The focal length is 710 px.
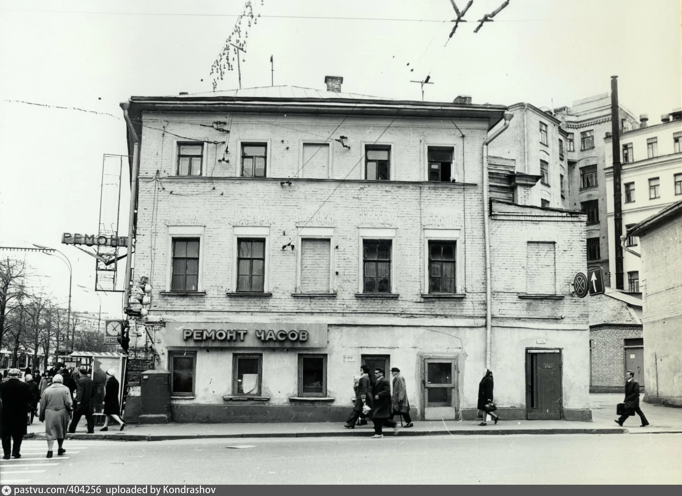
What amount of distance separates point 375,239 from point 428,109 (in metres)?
4.38

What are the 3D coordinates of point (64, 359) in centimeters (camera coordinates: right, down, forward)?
(-1435, 579, 3691)

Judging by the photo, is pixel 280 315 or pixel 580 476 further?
pixel 280 315

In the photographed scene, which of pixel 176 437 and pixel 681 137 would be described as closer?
pixel 176 437

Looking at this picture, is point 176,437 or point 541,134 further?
point 541,134

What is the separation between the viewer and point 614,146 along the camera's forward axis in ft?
189

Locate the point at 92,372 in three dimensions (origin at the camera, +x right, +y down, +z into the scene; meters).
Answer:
(-6.84, 3.43, 19.56)

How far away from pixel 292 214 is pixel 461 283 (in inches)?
220

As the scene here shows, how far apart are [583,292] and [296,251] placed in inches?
344

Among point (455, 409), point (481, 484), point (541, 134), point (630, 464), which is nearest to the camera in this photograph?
point (481, 484)

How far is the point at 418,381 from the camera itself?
21.4 meters

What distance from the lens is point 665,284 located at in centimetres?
3069

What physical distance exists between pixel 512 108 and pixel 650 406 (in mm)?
37547

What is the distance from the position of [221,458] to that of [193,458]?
0.54 m

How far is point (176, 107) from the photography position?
22.0 metres

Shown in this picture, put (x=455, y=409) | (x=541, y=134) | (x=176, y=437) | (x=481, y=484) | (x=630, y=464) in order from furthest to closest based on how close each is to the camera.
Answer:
(x=541, y=134)
(x=455, y=409)
(x=176, y=437)
(x=630, y=464)
(x=481, y=484)

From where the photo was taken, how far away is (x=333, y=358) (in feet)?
69.9

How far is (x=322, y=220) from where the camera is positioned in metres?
21.8

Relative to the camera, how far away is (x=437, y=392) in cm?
2141

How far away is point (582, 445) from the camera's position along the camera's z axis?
1503 centimetres

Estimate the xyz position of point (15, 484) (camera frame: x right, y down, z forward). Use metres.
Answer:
(-4.88, 3.54, 10.65)

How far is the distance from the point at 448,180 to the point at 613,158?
3977 cm

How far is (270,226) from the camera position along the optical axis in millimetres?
21734
